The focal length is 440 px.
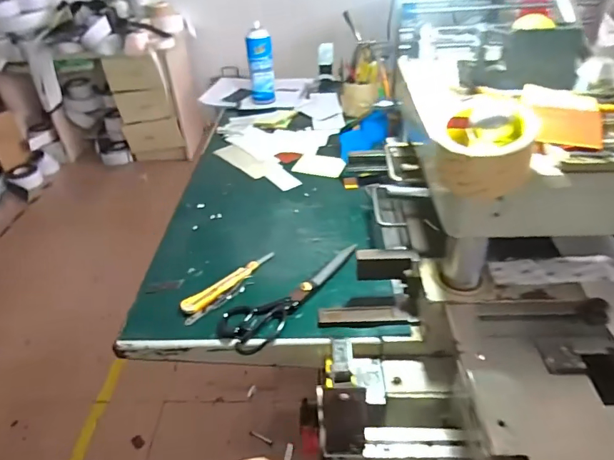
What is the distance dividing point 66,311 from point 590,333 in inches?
75.44

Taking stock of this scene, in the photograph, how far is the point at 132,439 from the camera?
142.5cm

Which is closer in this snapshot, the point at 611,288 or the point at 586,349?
the point at 586,349

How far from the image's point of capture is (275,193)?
2.809 feet

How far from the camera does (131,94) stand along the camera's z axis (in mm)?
2558

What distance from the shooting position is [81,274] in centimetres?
209.6

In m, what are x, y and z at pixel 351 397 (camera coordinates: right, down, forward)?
(0.040, 0.151, 0.400)

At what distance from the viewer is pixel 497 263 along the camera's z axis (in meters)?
0.571

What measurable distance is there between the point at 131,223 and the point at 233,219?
1.758m

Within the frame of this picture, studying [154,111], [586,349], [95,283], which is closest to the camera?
[586,349]

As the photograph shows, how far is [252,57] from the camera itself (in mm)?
1114

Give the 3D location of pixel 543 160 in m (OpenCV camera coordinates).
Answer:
(0.243, -0.071, 0.456)

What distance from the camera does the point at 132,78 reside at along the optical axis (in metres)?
2.488

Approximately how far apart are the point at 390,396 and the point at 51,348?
163.1 cm

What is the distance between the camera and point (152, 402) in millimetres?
1540

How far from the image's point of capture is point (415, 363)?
1.890 ft

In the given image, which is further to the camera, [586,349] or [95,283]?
[95,283]

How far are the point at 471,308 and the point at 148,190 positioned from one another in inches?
91.03

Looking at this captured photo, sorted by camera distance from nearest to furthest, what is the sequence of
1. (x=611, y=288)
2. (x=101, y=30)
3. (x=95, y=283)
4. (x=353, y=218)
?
(x=611, y=288) → (x=353, y=218) → (x=95, y=283) → (x=101, y=30)

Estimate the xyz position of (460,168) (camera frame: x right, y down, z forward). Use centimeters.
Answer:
(14.3, -5.7, 41.4)

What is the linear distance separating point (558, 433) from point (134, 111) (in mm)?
2664

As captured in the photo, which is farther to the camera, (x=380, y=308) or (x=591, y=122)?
(x=380, y=308)

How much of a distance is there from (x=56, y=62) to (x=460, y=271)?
253.5 centimetres
